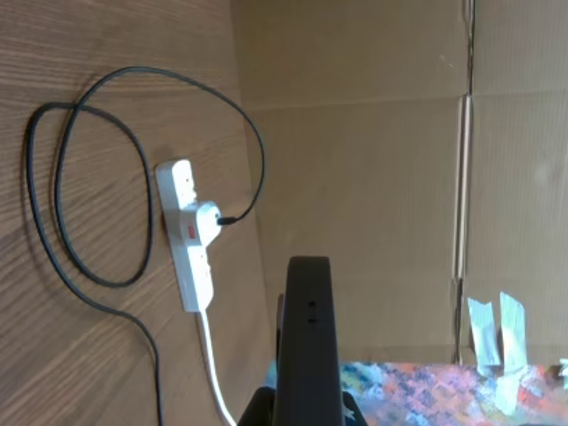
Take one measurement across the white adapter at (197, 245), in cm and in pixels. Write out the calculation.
Physical span: about 20.3 cm
Edges: (181, 160), (209, 302)
Span in the image = sqrt((209 - 181)^2 + (302 - 160)^2) = 145 px
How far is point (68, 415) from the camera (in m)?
0.39
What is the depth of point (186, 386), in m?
0.63
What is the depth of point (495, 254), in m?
0.96
